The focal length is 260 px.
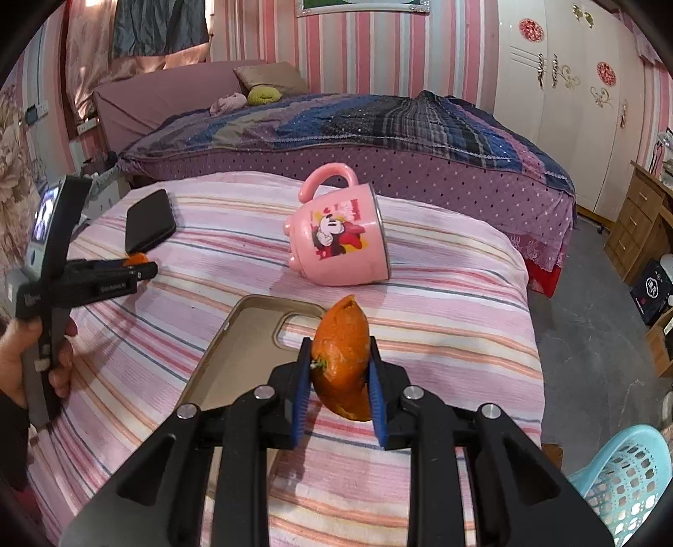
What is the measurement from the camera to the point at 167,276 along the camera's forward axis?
23.2 cm

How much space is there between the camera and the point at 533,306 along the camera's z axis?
805 millimetres

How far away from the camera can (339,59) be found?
6.346 ft

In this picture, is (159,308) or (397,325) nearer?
(397,325)

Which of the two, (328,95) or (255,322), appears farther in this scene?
(328,95)

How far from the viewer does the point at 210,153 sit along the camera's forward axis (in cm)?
81.5

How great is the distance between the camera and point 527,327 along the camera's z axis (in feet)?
0.575

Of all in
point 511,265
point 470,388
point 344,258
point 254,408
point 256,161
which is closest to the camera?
point 254,408

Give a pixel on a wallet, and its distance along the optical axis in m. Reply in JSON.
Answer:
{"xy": [149, 219], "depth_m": 0.295}

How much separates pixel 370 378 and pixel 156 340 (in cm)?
18.5

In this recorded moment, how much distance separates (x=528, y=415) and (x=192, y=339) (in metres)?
0.253

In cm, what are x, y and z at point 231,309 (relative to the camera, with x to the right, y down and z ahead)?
(-8.6, 2.8, 20.0)

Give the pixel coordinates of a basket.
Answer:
(626, 479)

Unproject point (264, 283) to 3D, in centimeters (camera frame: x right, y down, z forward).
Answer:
(-6.3, 0.6, 22.1)

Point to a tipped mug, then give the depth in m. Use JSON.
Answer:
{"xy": [336, 235], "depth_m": 0.173}

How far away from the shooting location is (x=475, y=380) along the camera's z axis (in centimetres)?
14.0

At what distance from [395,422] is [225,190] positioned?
0.360m

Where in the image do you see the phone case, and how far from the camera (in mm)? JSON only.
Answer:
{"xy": [235, 349], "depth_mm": 171}

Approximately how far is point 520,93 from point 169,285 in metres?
2.245

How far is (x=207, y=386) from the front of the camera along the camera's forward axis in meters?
0.147

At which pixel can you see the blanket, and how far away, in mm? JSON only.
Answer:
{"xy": [441, 261], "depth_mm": 224}

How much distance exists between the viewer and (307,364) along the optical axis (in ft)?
0.311
